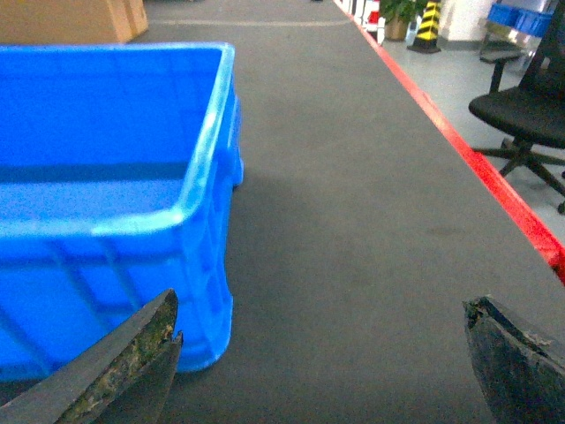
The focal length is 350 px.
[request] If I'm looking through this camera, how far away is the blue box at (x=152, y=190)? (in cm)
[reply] 46.6 centimeters.
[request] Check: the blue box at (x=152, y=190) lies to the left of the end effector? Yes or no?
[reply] Yes.
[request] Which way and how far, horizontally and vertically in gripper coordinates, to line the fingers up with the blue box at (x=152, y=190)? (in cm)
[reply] Left: 19.5 centimeters; down: 13.0 centimeters.
